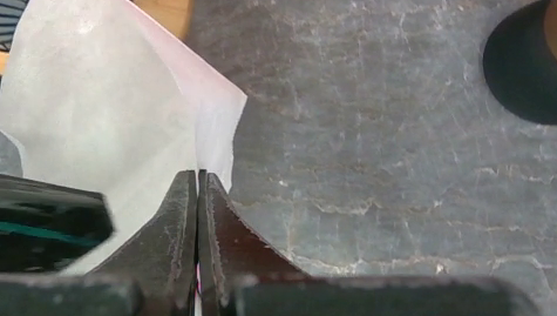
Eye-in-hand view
closer one? the spot at (428,37) / the spot at (217,134)
The spot at (217,134)

Based on this photo, what's the distance between the spot at (428,37) and the spot at (536,95) (centimetres)?
Roughly 9 cm

Would you say the spot at (310,196) sits under 20 cm away from the camera?
No

Distance from camera: which is greater, the spot at (284,58) or the spot at (60,88)?
The spot at (284,58)

What's the depth to the spot at (536,95) (centimetres)?
Roughly 36 cm

How far is the spot at (328,262) from where the picture was taken (centimetres)?
Roughly 38 cm

distance from the spot at (284,58) to the spot at (60,88) (centimetres)?
Roughly 26 cm

